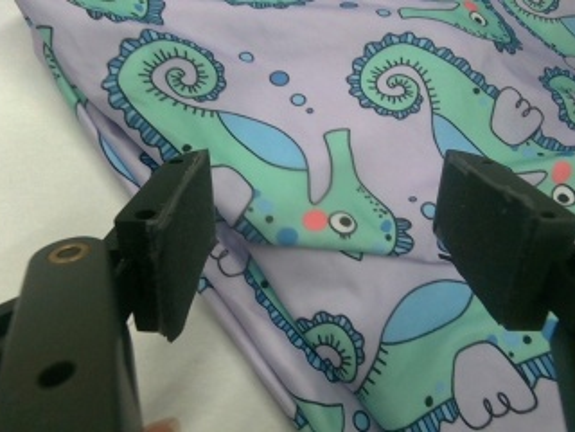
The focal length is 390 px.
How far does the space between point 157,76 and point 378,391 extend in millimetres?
132

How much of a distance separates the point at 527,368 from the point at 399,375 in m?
0.040

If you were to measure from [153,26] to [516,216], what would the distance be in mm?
146

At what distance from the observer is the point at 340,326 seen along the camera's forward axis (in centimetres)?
12.2

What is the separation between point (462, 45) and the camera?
0.162 metres

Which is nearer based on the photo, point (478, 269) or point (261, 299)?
point (478, 269)

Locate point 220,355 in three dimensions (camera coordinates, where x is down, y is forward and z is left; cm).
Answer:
(4.5, 12.7, 2.2)

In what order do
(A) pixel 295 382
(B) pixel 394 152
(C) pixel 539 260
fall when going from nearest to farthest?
(C) pixel 539 260
(A) pixel 295 382
(B) pixel 394 152

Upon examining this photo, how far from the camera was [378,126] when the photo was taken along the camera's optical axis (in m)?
0.152

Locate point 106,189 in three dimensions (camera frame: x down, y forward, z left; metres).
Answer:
(-0.009, 0.142, 0.065)

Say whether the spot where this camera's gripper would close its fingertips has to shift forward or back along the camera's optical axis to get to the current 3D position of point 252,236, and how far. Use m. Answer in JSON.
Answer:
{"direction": "forward", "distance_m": 0.021}

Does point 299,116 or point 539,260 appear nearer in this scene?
point 539,260

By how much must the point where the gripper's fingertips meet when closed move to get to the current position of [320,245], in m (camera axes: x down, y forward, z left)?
(0.014, 0.018, -0.003)

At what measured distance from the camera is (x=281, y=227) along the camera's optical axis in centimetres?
12.7

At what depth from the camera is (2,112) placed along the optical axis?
0.147 metres

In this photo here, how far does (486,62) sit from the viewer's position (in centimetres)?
16.0

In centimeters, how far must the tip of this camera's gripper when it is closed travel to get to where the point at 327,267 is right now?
3.0

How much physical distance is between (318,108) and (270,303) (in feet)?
0.254

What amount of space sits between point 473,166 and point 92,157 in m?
0.129

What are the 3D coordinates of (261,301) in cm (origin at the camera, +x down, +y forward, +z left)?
(2.8, 13.0, 0.9)

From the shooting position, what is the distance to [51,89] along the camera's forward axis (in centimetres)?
15.4

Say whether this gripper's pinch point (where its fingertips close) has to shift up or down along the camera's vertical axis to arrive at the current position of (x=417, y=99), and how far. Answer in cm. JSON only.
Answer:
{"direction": "up", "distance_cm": 4.2}

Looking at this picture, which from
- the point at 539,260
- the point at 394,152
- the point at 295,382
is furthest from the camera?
the point at 394,152

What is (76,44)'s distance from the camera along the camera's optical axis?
0.143 metres

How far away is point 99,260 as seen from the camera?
71 mm

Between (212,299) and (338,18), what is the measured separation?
5.26 inches

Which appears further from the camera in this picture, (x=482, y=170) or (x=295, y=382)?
(x=295, y=382)
